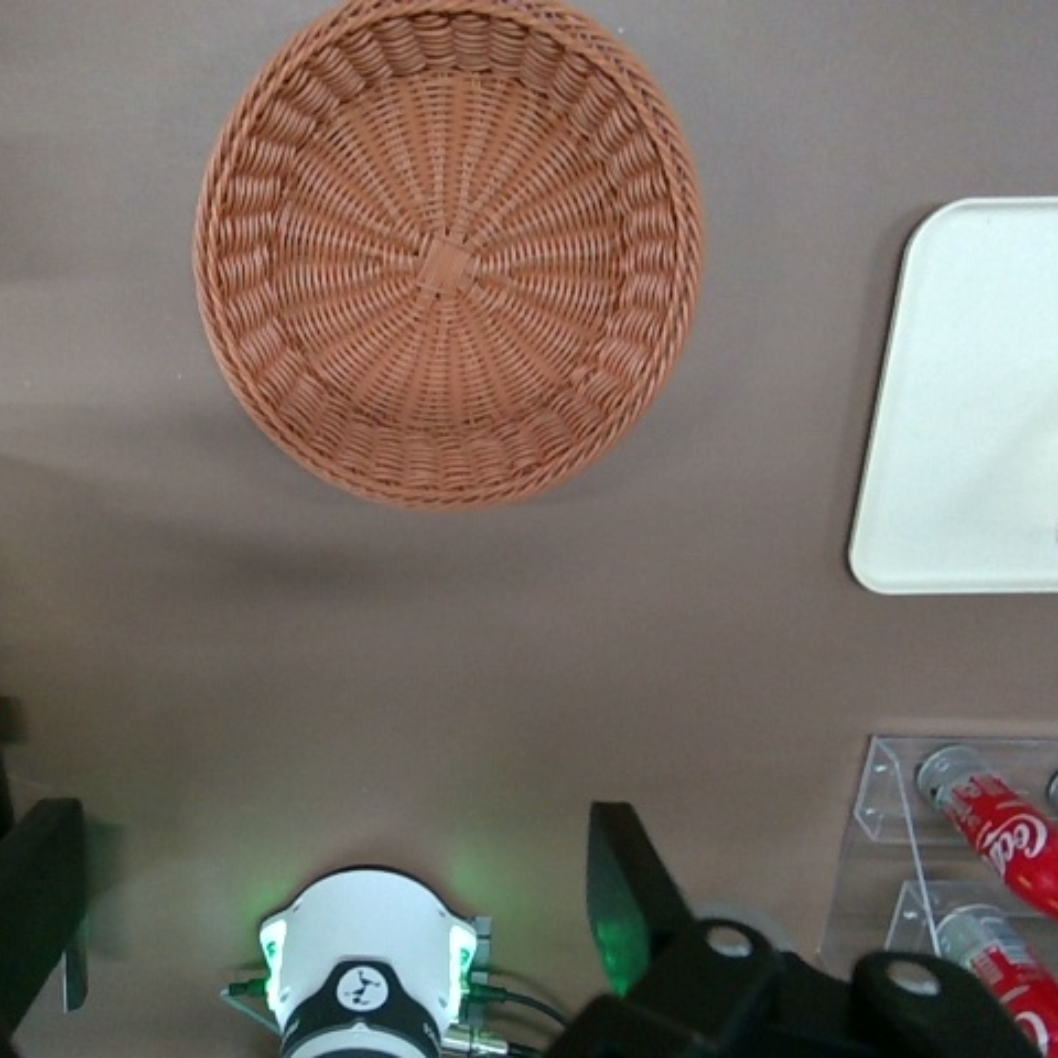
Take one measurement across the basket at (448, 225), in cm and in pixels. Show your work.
Actual span ≈ 28.9 cm
Edges: (195, 254), (699, 254)
Apparent span = 699 - 195 = 504 px
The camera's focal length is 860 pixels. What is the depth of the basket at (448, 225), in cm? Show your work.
Depth = focal length · actual span / apparent span = 860 · 28.9 / 504 = 49.3 cm
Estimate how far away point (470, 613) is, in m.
0.637
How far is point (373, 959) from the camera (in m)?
0.637
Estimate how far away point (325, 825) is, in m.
0.713
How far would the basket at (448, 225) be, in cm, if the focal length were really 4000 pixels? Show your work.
Depth = focal length · actual span / apparent span = 4000 · 28.9 / 504 = 229.4 cm
